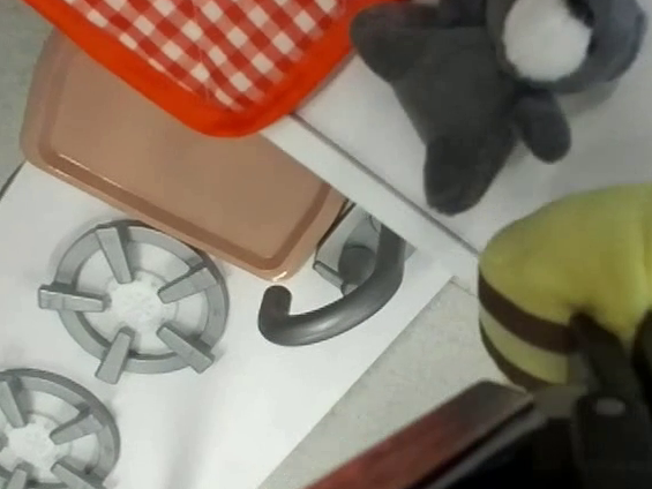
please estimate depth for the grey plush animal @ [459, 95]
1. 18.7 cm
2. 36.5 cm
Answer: 1
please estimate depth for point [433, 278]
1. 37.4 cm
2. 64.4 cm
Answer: 2
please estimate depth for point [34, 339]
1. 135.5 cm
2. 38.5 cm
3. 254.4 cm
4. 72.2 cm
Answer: 4
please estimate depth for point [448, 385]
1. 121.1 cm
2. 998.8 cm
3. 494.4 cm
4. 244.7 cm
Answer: 1
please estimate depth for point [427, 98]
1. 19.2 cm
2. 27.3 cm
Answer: 1
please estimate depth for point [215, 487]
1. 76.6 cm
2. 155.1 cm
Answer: 1
